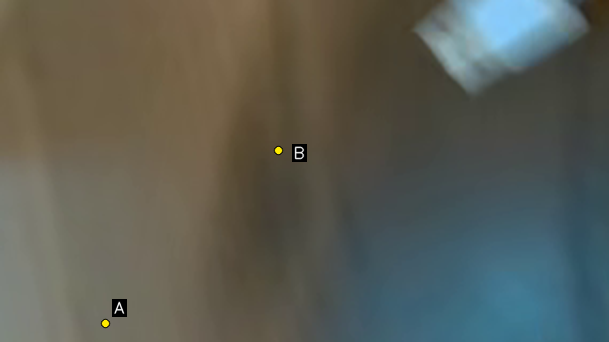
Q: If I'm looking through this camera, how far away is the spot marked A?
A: 27.7 centimetres
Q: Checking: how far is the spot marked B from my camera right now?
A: 18.1 centimetres
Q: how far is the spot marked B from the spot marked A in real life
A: 13.9 centimetres
